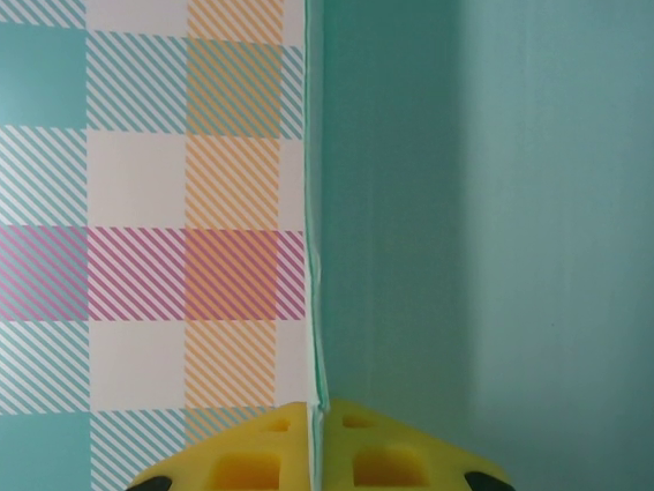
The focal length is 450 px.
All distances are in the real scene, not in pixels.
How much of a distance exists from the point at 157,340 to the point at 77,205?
0.144 metres

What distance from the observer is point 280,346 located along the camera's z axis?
445mm

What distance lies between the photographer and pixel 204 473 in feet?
0.206

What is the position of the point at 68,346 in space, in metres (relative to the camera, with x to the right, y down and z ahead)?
(-0.241, 0.093, 0.411)

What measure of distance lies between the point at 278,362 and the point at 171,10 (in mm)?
344

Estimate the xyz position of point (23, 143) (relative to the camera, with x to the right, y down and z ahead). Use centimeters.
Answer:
(-27.1, -9.1, 39.4)

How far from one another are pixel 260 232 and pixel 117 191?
5.37 inches

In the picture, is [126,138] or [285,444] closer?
[285,444]

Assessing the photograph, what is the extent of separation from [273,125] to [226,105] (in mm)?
47

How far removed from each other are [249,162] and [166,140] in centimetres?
7.8

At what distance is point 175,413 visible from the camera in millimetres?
432

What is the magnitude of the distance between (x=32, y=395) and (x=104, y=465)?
94 mm

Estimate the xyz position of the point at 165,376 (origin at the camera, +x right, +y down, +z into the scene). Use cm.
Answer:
(-15.5, 12.5, 42.8)

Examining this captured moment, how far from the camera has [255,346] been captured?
44.1 centimetres

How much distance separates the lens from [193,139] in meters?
0.419

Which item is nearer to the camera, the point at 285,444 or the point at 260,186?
the point at 285,444

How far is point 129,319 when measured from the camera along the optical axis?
419 millimetres

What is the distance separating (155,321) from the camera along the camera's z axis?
42.3 cm

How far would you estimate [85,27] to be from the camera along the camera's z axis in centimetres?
39.8

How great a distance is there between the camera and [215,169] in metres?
0.425

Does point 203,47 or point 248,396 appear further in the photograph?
point 248,396
